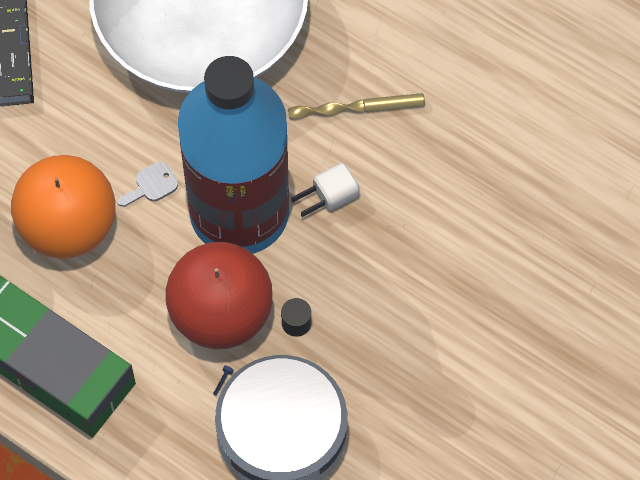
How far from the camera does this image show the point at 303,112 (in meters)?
1.48

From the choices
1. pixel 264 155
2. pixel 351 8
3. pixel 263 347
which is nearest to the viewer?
pixel 264 155

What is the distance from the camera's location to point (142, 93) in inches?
58.95

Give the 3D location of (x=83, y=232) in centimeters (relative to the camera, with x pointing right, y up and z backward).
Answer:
(-15.5, 0.5, -140.1)

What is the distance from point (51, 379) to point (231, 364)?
12.2 cm

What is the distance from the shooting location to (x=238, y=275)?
1372 mm

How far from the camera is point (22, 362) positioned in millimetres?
1375

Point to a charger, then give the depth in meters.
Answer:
[331, 189], 1.445 meters

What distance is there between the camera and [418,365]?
141.4 centimetres

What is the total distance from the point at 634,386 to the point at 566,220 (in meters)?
0.13

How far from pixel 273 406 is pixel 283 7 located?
0.31m

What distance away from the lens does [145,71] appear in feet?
4.86

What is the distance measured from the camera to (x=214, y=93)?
128.3 centimetres

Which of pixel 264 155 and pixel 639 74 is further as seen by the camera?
pixel 639 74

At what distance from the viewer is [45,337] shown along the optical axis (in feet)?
4.54

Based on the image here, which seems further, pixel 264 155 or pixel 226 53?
pixel 226 53

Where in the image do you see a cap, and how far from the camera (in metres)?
(296, 317), 1.407 metres

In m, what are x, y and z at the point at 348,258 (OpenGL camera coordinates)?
(0.019, -0.013, -1.446)

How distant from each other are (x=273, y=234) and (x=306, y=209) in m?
0.03
